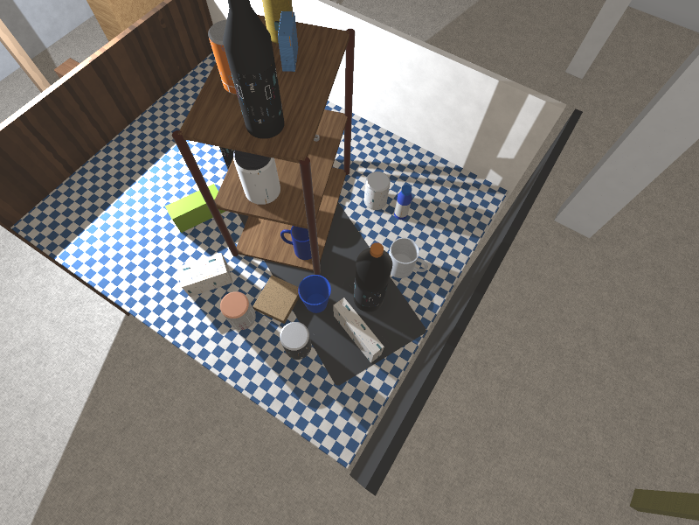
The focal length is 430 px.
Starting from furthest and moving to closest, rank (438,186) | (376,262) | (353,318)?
(438,186) > (353,318) > (376,262)

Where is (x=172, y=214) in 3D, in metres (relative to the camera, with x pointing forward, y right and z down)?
(1.255, -0.519, -0.140)

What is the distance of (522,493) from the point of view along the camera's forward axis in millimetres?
1778

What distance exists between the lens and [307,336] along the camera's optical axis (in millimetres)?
1079

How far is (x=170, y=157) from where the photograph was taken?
144.3 cm

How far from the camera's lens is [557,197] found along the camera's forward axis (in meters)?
2.418

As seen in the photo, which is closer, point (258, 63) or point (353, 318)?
point (258, 63)

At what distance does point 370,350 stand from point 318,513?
103.6 centimetres

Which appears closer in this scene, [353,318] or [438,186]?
[353,318]

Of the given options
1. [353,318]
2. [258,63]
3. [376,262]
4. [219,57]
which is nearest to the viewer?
[258,63]

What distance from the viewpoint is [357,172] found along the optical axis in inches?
56.44

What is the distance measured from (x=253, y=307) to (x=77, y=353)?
51.25 inches

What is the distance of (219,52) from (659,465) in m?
2.264

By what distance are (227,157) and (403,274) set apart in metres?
0.646

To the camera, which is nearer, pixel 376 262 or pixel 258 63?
pixel 258 63

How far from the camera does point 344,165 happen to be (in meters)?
1.390

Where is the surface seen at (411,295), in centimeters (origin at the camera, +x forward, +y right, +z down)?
(124.9, 18.0, 9.6)

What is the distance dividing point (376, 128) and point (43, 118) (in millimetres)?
1020

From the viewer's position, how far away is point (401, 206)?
128.9cm

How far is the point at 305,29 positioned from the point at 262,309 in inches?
27.91

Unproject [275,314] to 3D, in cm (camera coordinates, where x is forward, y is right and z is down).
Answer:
(118.7, -20.5, 14.4)

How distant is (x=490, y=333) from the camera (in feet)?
6.784

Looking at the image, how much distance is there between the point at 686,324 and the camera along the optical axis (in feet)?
6.926
